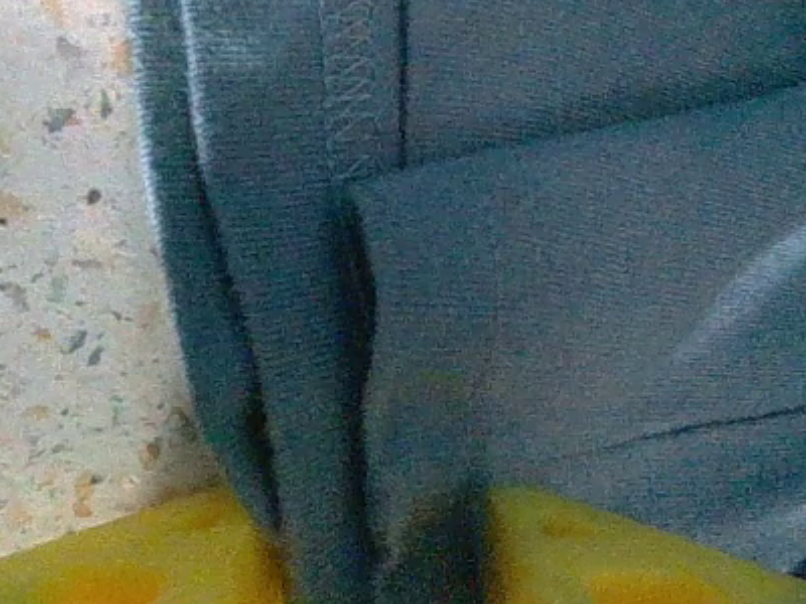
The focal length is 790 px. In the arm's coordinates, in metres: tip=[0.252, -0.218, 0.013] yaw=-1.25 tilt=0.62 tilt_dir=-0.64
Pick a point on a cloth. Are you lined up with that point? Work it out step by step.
Cloth: at (571, 81)
Where the gripper would land if lowered straight down: (377, 524)
Gap right in the picture ~ 0.024 m
Gap up in the picture ~ 0.052 m
Picture right, in the arm's axes = (cos(yaw), sin(yaw)) = (cos(-1.25), sin(-1.25)) = (0.315, -0.949)
Picture up, in the arm's axes = (-sin(yaw), cos(yaw)) = (0.949, 0.315)
Move = gap right * picture right + gap up * picture up = 0.024 * (0.315, -0.949) + 0.052 * (0.949, 0.315) = (0.057, -0.006) m
Goal = tip + move = (0.252, -0.218) + (0.057, -0.006) = (0.309, -0.224) m
Distance to move = sqrt(0.057**2 + (-0.006)**2) = 0.057 m
Lined up (within 0.02 m)? 0.057 >= 0.02, so no
